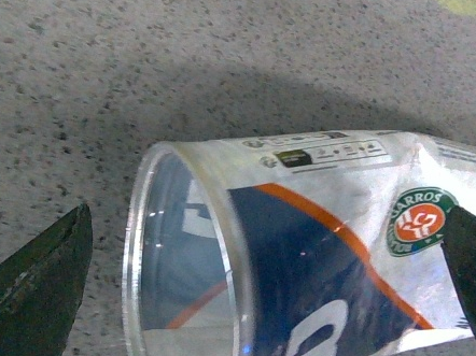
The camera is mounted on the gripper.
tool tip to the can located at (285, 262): 12 mm
